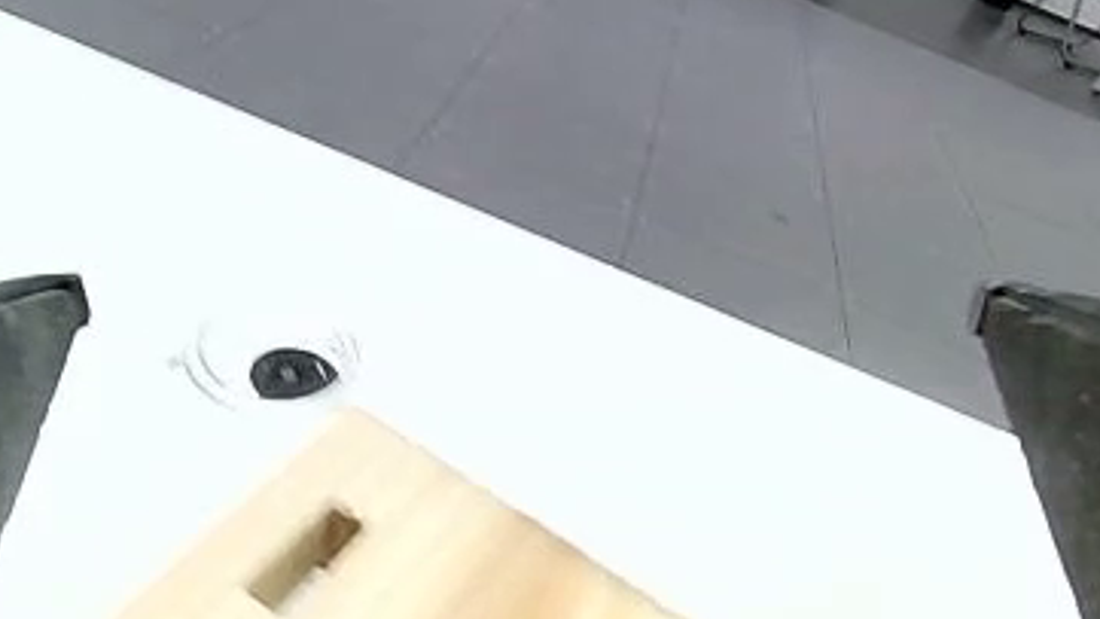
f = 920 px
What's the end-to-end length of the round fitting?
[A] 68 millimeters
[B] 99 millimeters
A
